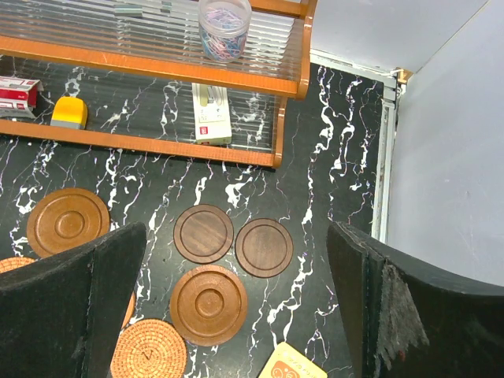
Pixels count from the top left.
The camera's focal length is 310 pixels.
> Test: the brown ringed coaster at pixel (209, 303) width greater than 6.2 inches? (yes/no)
no
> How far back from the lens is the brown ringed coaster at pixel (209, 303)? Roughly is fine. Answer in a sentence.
The brown ringed coaster at pixel (209, 303) sits 44 centimeters from the camera.
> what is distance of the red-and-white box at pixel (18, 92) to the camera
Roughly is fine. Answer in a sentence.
The camera sees the red-and-white box at pixel (18, 92) at a depth of 45 centimeters.
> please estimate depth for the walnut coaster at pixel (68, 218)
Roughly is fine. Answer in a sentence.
In this image, the depth of the walnut coaster at pixel (68, 218) is roughly 44 centimeters.
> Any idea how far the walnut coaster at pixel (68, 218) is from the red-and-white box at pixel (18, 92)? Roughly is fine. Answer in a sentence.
The vector from the walnut coaster at pixel (68, 218) to the red-and-white box at pixel (18, 92) has a length of 20 centimeters.
